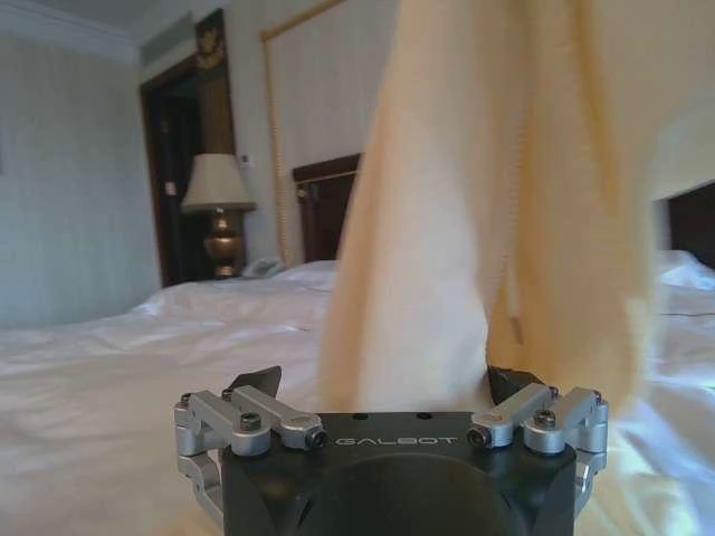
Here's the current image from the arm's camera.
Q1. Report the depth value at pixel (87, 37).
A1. 3.2 metres

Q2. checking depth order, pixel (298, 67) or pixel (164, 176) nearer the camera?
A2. pixel (298, 67)

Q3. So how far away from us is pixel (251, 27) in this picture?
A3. 2.6 metres

